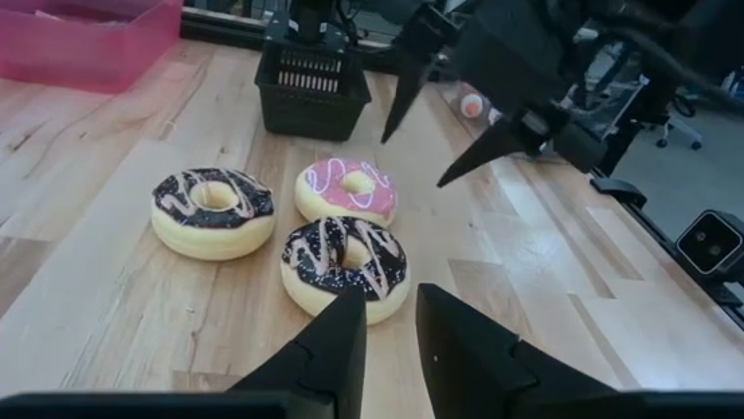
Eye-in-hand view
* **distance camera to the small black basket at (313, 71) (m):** 0.547
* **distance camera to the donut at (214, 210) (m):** 0.281
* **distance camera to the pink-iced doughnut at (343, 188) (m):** 0.353
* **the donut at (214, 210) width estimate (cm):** 7.7
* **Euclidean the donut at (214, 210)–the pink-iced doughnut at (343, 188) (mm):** 110
